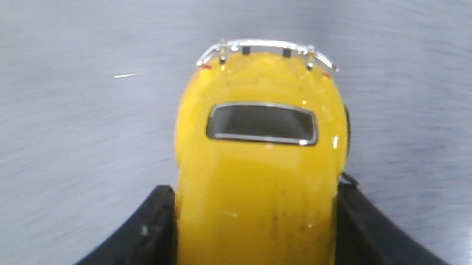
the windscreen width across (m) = 0.011
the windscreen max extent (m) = 0.029
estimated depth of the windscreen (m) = 0.116
